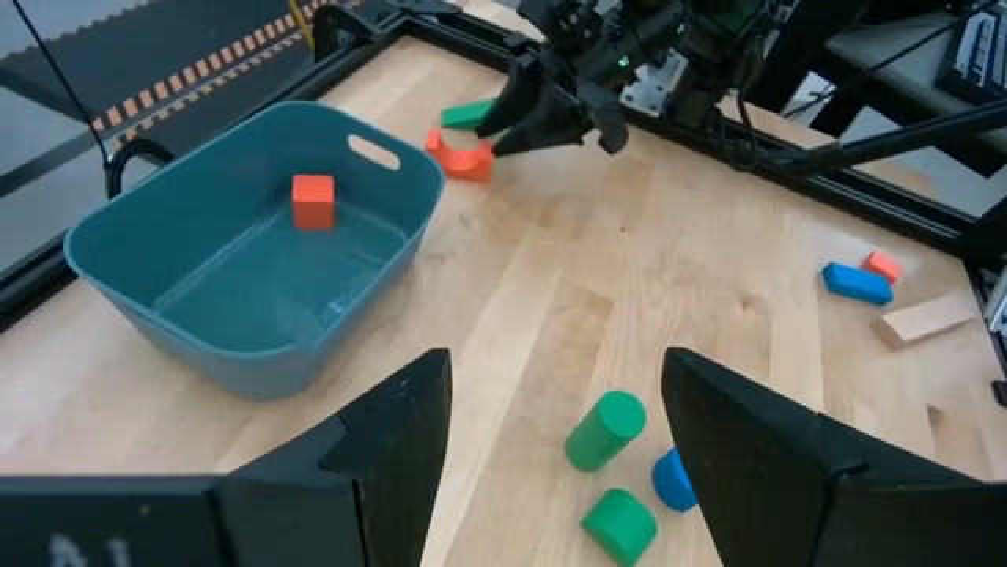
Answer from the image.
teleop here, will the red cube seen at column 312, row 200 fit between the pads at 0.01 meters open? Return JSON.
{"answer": false}
